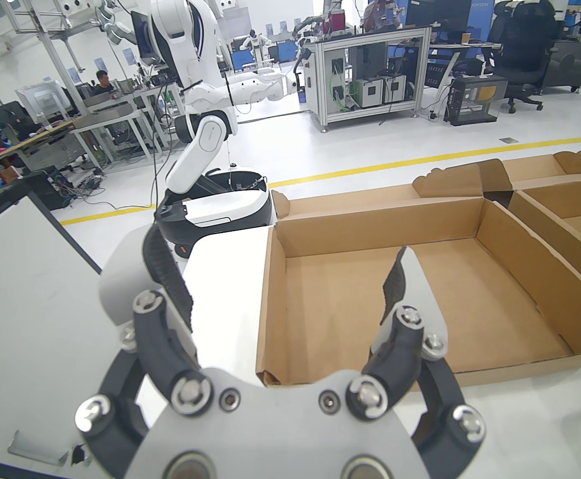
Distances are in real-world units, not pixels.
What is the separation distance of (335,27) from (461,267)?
3.13 metres

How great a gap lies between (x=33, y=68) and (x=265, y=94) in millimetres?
5519

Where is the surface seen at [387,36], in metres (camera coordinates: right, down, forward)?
(1.006, -2.103, 2.330)

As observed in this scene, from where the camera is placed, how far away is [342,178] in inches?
78.59

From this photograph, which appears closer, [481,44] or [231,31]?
[481,44]

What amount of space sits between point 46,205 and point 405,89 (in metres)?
4.33

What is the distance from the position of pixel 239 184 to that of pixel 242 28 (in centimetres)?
458.8

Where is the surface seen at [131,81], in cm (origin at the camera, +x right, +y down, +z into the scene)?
(-234.1, -234.0, 317.0)

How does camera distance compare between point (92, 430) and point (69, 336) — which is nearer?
point (92, 430)

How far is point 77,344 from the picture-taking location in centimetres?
41.0

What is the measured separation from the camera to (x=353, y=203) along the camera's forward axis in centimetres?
56.2

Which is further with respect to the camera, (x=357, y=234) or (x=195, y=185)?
(x=195, y=185)

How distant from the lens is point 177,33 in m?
0.81

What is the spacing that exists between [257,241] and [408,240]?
0.820ft

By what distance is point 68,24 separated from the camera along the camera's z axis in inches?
97.57

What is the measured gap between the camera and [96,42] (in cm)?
364.6

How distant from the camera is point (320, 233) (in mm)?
365

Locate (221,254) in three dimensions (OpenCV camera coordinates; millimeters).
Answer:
(-123, 28, 413)

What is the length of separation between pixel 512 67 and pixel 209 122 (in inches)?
145.77

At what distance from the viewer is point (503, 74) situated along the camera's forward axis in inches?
99.12

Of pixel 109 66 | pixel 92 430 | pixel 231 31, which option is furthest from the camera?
pixel 231 31

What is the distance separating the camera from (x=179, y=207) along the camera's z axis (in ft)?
4.30

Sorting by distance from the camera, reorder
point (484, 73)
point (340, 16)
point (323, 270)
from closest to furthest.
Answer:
point (323, 270) < point (340, 16) < point (484, 73)
